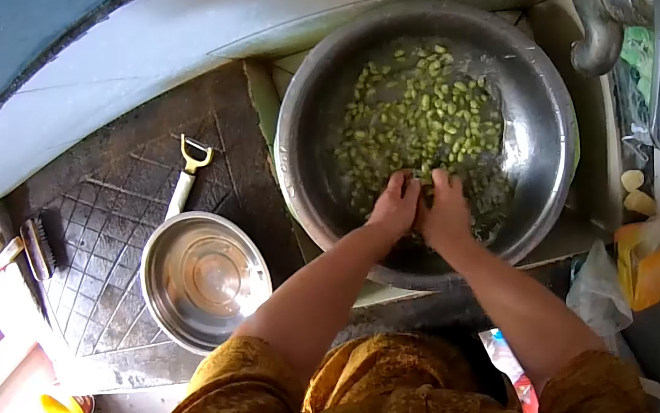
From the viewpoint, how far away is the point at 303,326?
0.343 metres

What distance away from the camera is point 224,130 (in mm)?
560

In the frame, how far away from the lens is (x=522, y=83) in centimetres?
45.6

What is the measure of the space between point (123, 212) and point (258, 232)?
0.864ft

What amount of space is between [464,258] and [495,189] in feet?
0.555

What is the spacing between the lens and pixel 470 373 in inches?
15.55

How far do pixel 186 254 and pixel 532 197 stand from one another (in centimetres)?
53.8

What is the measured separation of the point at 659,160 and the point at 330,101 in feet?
1.644

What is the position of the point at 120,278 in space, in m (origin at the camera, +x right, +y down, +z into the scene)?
(-0.394, 0.118, 0.624)

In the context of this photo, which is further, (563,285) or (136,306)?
(136,306)

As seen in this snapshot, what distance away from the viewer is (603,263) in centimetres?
43.9

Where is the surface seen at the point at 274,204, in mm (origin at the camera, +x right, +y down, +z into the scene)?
(-82, -4, 560)

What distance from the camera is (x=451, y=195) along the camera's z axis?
0.495m

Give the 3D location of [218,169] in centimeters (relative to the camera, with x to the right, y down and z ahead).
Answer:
(-17.1, -6.1, 56.7)

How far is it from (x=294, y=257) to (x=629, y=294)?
0.517 m

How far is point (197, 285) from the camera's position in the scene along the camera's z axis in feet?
1.950

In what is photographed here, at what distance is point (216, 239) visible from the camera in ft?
1.879

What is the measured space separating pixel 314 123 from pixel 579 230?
0.503 meters

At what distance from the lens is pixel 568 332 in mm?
316
